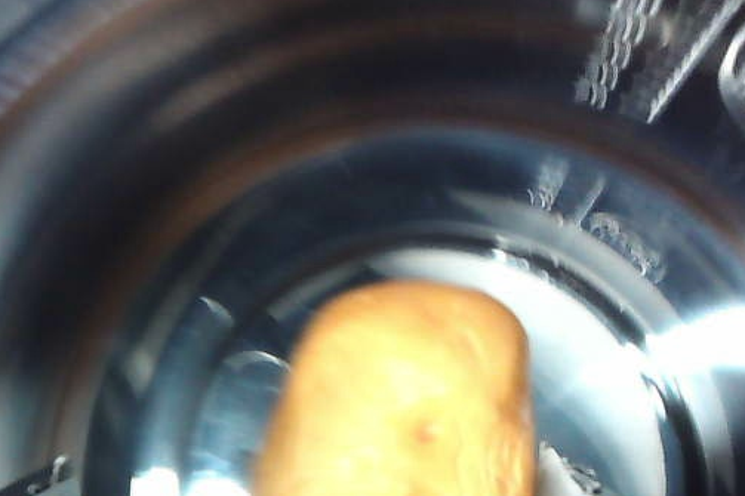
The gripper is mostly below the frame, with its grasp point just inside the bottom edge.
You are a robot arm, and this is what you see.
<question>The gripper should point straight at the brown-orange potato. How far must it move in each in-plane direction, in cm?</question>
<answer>Jog 1.4 centimetres to the right and 1.3 centimetres up.</answer>
